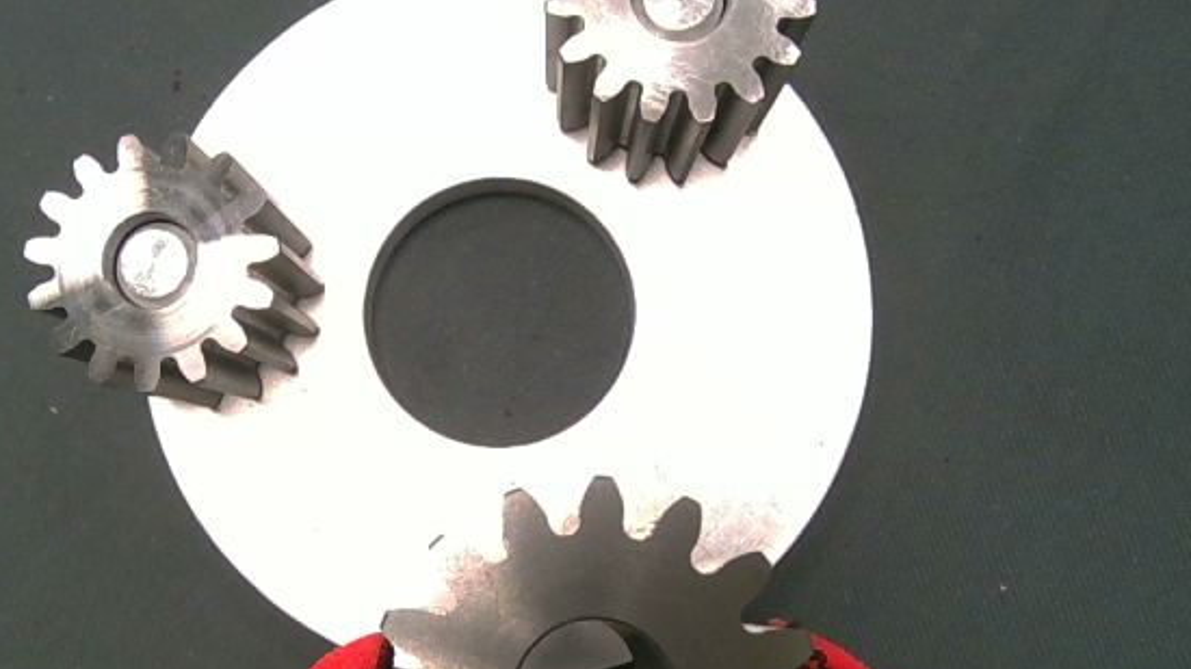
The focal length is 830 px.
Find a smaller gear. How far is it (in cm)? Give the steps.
Position in the image: (182, 280)
Edge pixels: (151, 393), (200, 149)
Span in pixels = √((200 − 151)² + (393 − 149)²) = 249 px
Physical span ≈ 4.1 cm
Distance from the camera = focal length × physical span / span in pixels = 830 × 4.1 / 249 = 13.7 cm
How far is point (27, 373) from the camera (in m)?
0.170
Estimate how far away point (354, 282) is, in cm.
16.0
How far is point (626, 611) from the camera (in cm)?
7.7
